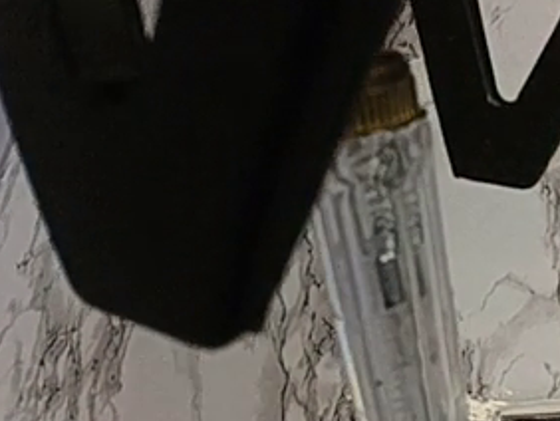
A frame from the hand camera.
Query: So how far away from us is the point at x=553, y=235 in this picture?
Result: 0.332 m
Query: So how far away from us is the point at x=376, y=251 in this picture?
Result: 0.071 m
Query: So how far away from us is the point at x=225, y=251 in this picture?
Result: 0.037 m
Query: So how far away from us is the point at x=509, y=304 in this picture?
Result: 0.333 m
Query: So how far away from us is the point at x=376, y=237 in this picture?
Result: 0.070 m
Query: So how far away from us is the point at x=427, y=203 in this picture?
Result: 0.072 m
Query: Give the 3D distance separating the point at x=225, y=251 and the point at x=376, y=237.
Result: 0.035 m
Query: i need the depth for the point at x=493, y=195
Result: 0.357 m
